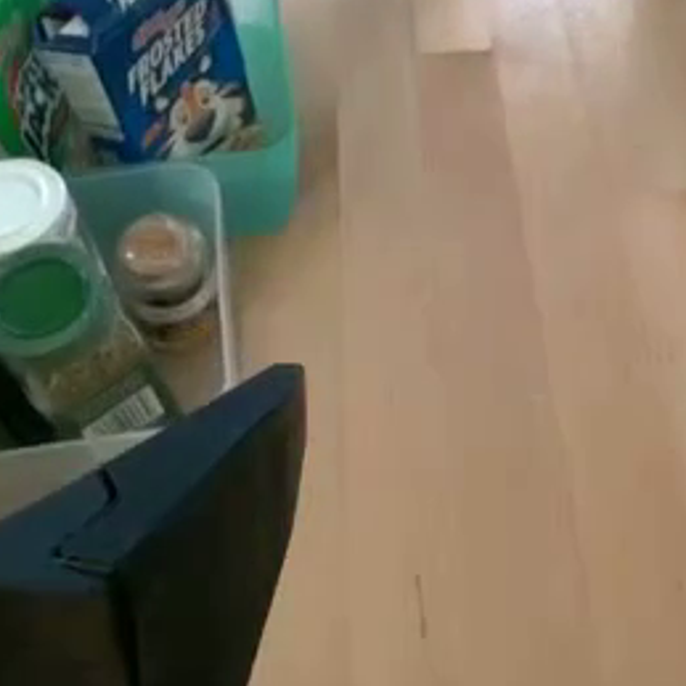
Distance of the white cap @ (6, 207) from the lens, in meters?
That's 0.303m.
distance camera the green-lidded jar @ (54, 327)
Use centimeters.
27.7cm from the camera.
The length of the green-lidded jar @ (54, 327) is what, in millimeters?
Around 74mm long.
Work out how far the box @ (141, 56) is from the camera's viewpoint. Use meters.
Somewhere near 0.361m.
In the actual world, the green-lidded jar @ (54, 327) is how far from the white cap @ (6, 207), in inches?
2.2in
